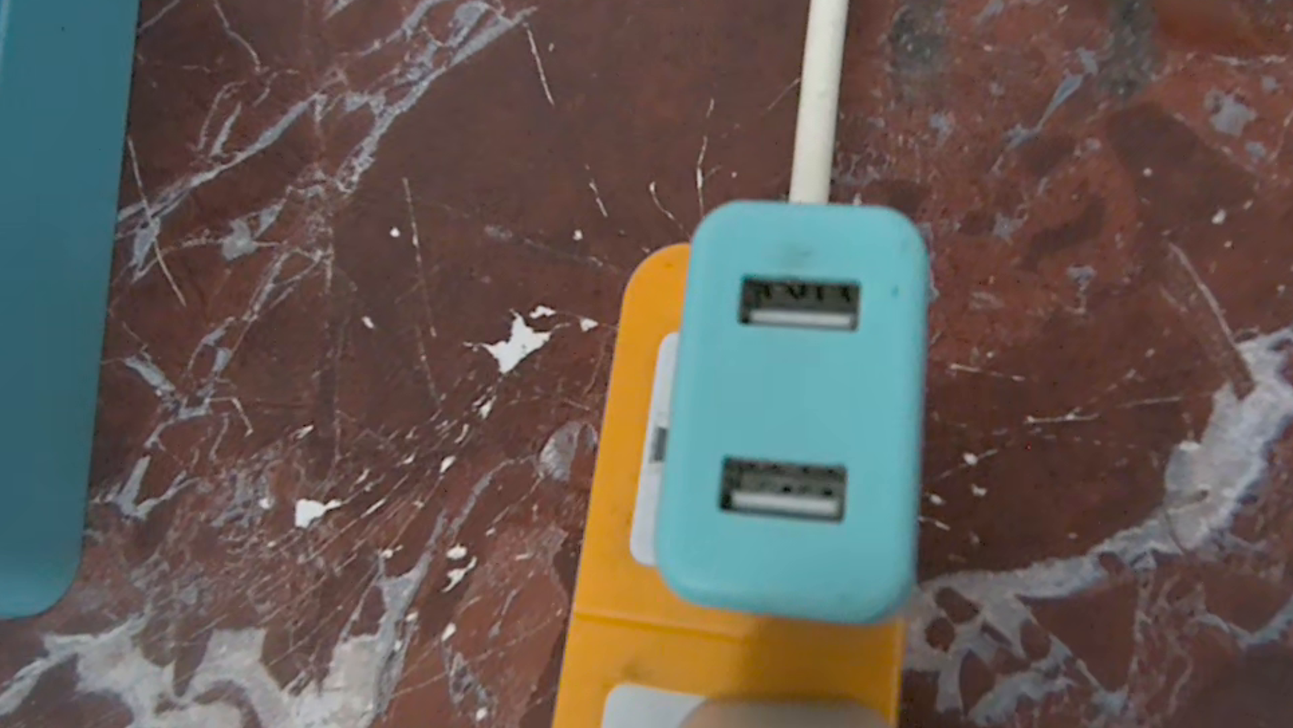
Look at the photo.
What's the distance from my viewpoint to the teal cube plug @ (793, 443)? 91 millimeters
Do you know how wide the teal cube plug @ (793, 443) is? 25 millimeters
